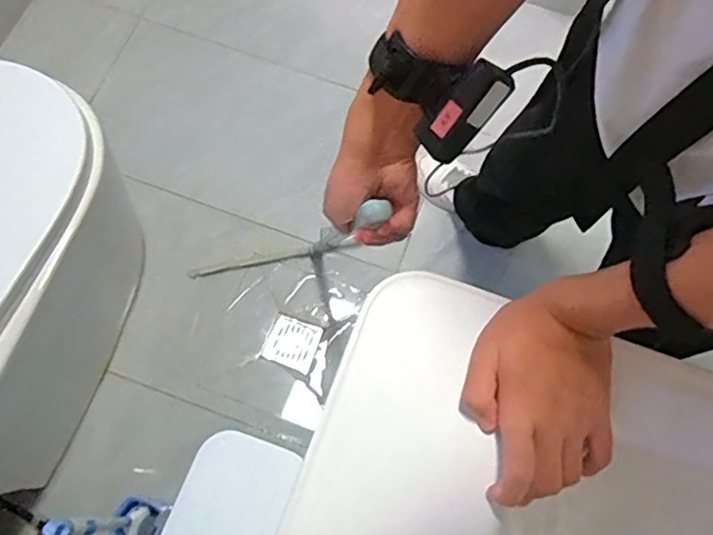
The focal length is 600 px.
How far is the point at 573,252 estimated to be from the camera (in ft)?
3.885

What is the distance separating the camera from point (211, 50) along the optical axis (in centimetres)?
152.0

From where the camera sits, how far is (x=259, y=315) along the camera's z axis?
1280 millimetres

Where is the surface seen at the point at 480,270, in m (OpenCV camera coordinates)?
(0.265, 0.007, 1.279)

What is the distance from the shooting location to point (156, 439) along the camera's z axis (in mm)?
1175

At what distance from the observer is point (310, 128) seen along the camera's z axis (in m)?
1.467

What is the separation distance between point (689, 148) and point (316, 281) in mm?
961

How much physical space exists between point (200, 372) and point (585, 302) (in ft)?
3.288

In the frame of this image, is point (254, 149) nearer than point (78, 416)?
No

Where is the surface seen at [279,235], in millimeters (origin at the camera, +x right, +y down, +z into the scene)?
(-172, -71, 1343)

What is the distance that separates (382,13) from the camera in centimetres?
157.0

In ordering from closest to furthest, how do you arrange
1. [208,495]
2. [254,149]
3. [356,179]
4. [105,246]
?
[356,179], [208,495], [105,246], [254,149]

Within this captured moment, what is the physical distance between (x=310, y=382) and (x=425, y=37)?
3.054ft

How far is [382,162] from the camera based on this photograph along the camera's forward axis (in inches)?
18.41

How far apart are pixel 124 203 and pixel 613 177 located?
1125 mm

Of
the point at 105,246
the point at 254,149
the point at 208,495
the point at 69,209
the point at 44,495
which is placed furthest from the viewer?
the point at 254,149

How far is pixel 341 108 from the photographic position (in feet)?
4.887

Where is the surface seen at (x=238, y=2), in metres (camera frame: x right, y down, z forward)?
(-0.312, -0.701, 1.588)

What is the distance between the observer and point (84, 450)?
115.3 cm

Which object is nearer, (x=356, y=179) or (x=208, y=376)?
(x=356, y=179)

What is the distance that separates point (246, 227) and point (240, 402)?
1.291 ft

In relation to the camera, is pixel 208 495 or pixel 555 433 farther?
pixel 208 495

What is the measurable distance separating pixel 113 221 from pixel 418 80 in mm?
1069
